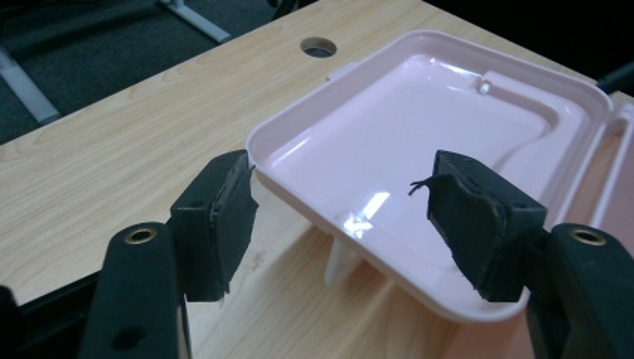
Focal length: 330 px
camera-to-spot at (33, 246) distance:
0.239 m.
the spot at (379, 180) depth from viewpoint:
0.210 m.
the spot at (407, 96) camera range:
0.263 m.
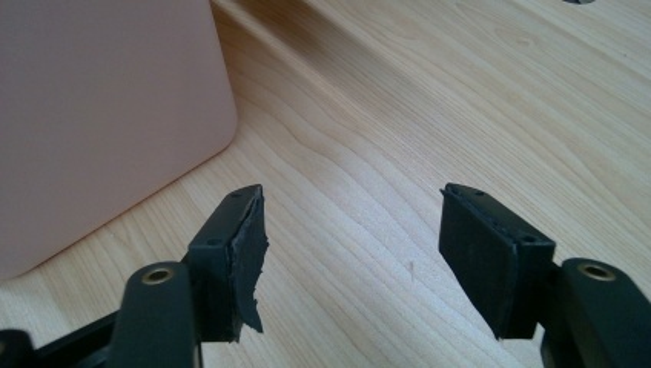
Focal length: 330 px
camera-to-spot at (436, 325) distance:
0.156 m.
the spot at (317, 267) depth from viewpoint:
0.167 m.
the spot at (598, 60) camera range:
0.248 m.
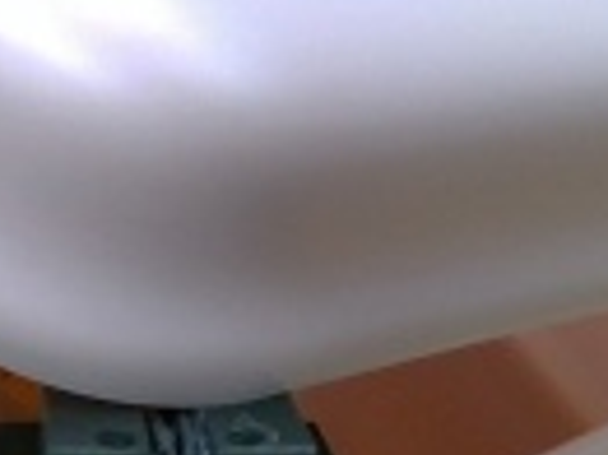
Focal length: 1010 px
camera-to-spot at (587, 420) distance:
0.275 m.
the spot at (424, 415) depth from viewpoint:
0.274 m.
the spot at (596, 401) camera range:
0.271 m.
